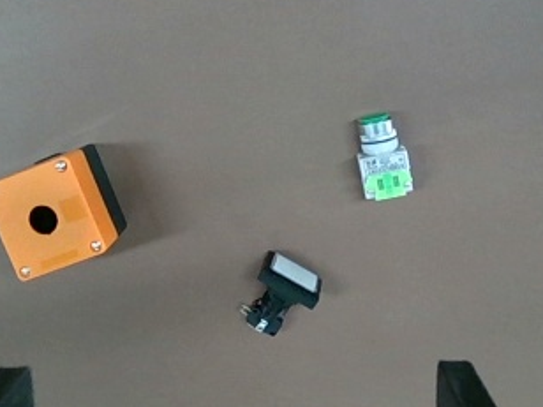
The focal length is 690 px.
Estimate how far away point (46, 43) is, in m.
0.54
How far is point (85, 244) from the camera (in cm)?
50.0
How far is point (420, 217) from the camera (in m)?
0.55
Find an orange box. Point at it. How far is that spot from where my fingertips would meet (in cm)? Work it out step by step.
Where the fingertips would meet: pixel (239, 380), depth ≈ 16.4 cm
Orange box: pixel (55, 210), depth ≈ 49.6 cm
Ahead = object depth - fingertip depth = 49.6 - 16.4 = 33.2 cm
Right of the fingertips ≈ -15.5 cm
Down from the fingertips ≈ 0.2 cm
Total distance = √(ahead² + right² + down²) = √(33.2² + (-15.5)² + 0.2²) = 36.6 cm
